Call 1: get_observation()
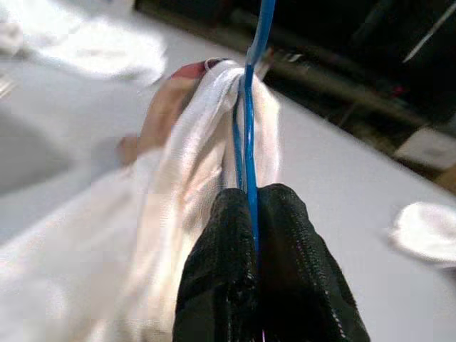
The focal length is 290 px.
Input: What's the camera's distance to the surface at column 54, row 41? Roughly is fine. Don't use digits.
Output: thirty-four centimetres
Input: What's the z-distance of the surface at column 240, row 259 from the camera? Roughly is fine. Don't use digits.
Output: six centimetres
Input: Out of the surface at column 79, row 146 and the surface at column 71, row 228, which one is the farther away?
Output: the surface at column 79, row 146
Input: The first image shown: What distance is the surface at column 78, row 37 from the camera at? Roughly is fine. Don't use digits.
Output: thirty-seven centimetres
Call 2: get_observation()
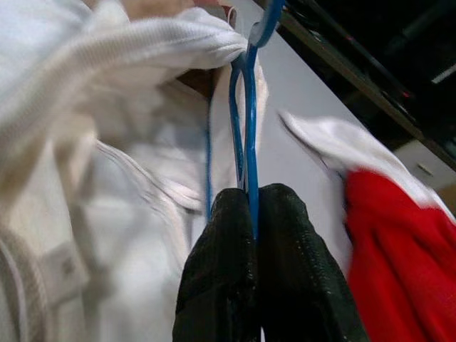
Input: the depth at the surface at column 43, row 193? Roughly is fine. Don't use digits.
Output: thirteen centimetres
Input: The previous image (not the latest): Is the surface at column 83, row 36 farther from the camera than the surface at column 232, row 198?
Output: yes
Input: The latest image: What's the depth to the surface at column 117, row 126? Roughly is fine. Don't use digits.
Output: eighteen centimetres
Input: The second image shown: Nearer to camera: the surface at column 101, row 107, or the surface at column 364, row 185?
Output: the surface at column 101, row 107
